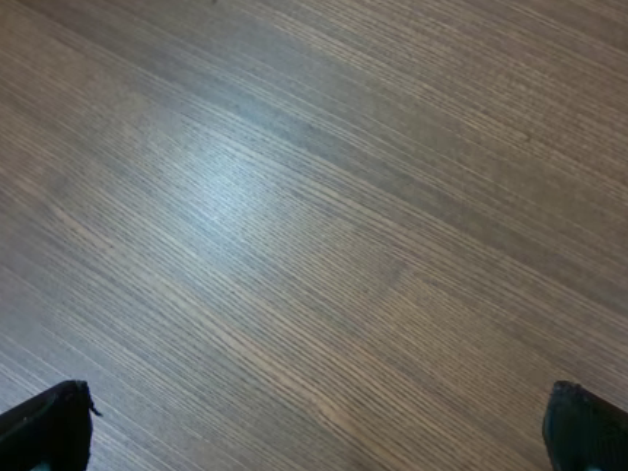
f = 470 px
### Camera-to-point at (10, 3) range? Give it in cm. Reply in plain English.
32.5cm or so.

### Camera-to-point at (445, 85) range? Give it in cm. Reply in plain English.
28.6cm or so.

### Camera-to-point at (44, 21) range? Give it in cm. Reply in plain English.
32.1cm or so.

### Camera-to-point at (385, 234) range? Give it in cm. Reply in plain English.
27.7cm or so.

